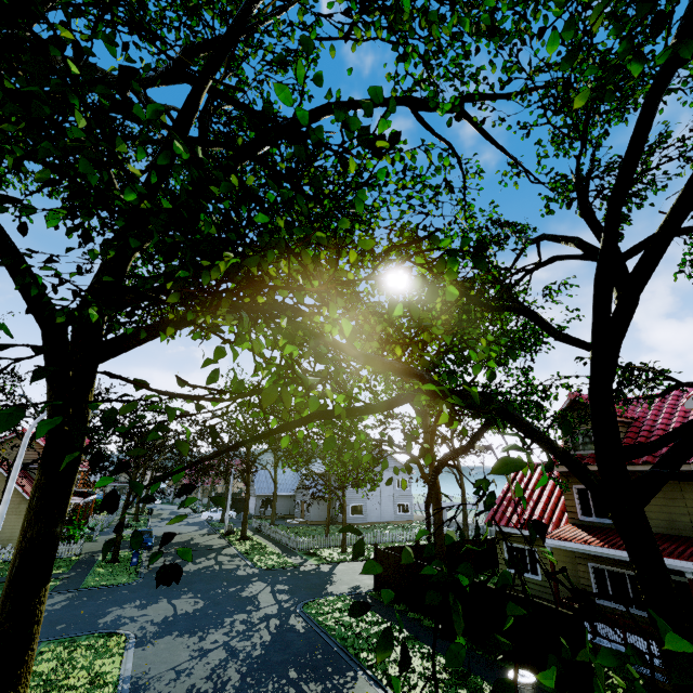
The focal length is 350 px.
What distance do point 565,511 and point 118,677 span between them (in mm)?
19030

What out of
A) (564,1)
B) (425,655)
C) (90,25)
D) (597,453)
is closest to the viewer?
(564,1)

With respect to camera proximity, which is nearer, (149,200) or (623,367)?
(149,200)

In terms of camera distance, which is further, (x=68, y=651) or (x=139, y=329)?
(x=68, y=651)

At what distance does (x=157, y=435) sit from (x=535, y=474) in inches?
898

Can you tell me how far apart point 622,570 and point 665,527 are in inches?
96.3

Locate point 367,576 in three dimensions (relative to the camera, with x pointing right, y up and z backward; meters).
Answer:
(1.35, -14.67, -22.09)

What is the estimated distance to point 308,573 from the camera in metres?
22.7

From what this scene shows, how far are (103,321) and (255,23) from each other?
7.79 metres

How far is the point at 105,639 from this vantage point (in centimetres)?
1323

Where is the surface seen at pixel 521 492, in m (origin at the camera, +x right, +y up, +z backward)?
(1.07, -0.89, -2.11)

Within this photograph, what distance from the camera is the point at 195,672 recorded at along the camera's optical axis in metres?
11.1

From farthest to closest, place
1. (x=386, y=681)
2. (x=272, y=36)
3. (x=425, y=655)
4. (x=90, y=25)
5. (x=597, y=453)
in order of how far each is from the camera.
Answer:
1. (x=90, y=25)
2. (x=425, y=655)
3. (x=386, y=681)
4. (x=272, y=36)
5. (x=597, y=453)

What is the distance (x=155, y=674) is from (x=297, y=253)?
569 inches

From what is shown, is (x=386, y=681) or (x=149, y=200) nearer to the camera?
(x=149, y=200)

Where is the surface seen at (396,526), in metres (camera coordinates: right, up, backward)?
(6.15, -22.03, -42.34)

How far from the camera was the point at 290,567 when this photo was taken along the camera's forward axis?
24.0 metres

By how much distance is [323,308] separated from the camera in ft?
13.6

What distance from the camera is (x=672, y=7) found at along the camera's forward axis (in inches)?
95.0

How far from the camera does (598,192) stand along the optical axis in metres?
9.61

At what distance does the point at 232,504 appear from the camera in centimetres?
5422

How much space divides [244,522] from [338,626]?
2234 cm

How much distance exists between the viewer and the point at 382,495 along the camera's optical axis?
44.8m
